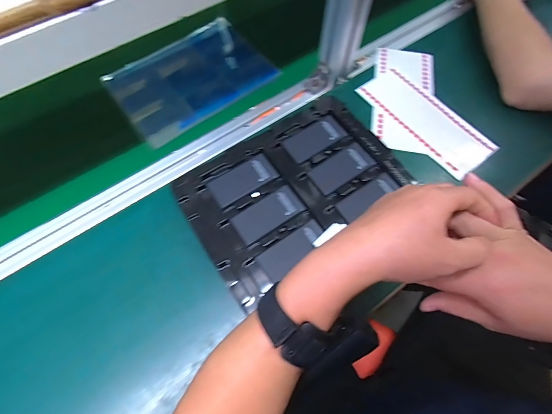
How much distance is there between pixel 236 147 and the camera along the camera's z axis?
1.354 ft

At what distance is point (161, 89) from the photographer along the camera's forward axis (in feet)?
1.62

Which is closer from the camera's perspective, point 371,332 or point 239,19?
point 371,332

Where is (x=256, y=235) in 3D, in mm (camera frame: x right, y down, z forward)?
(-24, 35, 370)

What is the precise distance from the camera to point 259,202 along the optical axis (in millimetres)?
390

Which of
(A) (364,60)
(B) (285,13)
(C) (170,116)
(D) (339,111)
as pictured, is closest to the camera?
(D) (339,111)

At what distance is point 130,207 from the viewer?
1.379ft

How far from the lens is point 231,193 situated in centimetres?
39.2

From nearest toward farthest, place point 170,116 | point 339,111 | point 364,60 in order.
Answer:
point 339,111 < point 170,116 < point 364,60

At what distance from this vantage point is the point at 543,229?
1090mm

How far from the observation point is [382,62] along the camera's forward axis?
514mm

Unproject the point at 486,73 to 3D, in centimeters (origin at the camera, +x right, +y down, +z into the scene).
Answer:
(35.2, -22.3, 50.7)

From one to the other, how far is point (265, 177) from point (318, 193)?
0.240 ft

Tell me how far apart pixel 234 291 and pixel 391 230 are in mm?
200

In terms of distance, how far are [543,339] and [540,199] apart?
0.70 metres

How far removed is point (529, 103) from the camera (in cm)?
59.2

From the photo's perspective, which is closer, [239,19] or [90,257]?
[90,257]

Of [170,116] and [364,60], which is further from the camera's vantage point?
[364,60]

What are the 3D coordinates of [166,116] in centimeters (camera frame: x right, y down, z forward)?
(-17.3, -14.3, 48.1)

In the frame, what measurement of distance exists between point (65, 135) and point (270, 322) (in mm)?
543

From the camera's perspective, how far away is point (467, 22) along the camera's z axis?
1.814 ft

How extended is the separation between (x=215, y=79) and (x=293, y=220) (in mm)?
291

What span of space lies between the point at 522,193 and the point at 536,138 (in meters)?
0.21
